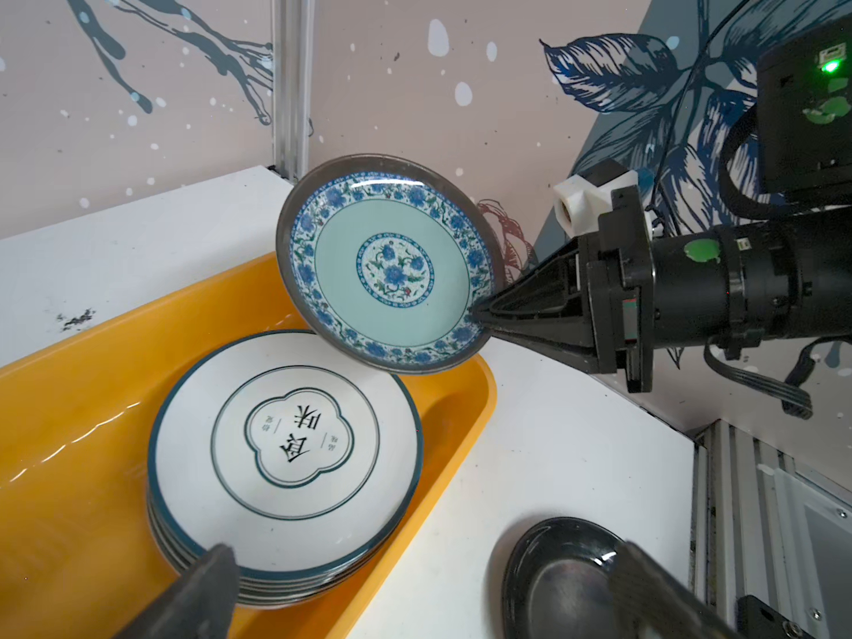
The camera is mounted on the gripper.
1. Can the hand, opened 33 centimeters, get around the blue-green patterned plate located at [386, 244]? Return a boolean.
true
